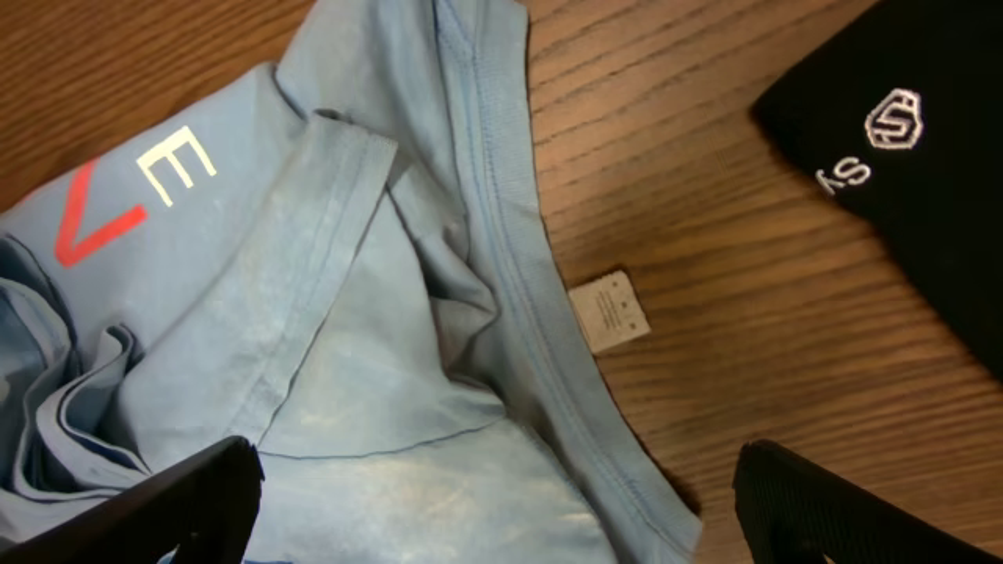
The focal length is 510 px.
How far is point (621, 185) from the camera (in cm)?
18.8
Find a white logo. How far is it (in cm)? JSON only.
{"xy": [894, 127], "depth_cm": 15.2}
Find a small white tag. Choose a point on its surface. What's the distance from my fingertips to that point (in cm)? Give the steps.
Where the fingertips would meet: at (495, 466), depth ≈ 9.5 cm
Small white tag: at (608, 307), depth ≈ 19.7 cm
Forward = object depth − fingertip depth = 19.7 − 9.5 = 10.2 cm
Right of the fingertips ≈ 4.3 cm
Down from the fingertips ≈ -2.4 cm
Straight-line distance = √(forward² + right² + down²) = √(10.2² + 4.3² + (-2.4)²) = 11.3 cm
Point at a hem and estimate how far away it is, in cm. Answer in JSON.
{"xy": [522, 317], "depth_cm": 20.4}
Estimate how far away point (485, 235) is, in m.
0.202
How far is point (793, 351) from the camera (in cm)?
18.6
